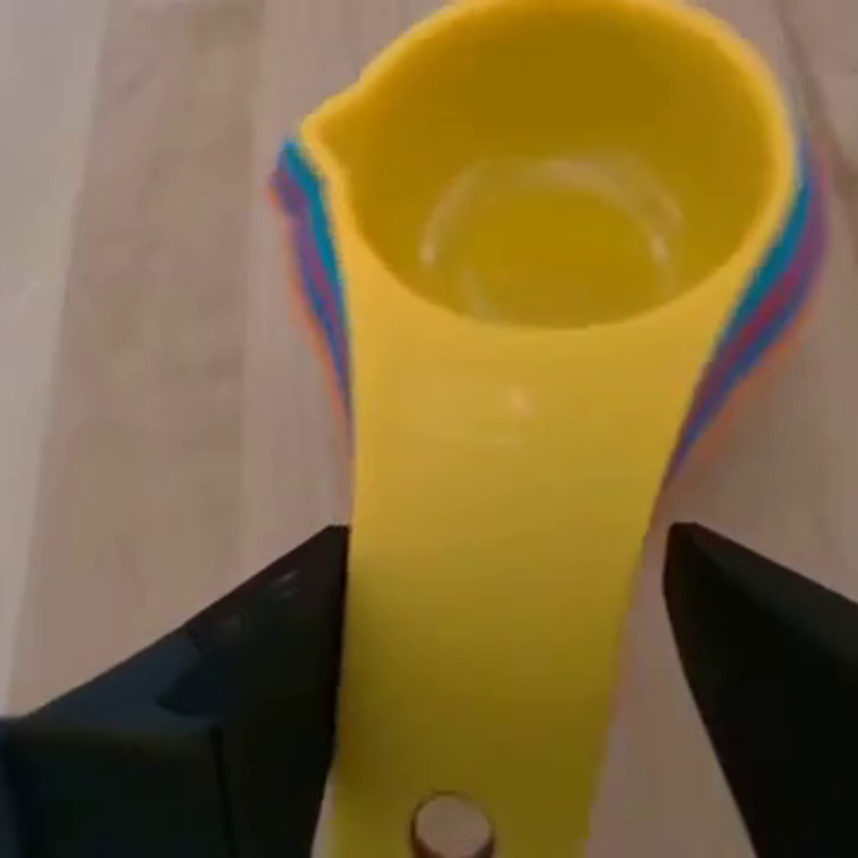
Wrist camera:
Operator: what correction lines the end effector up with the yellow cup? horizontal and vertical
[centimetres] Reply in plain English.
Robot: Jog 0.7 cm right and 4.8 cm up.
Operator: Work out how far the yellow cup is from the camera's viewpoint. [centimetres] Reply in plain English.
Robot: Maybe 12.8 cm.
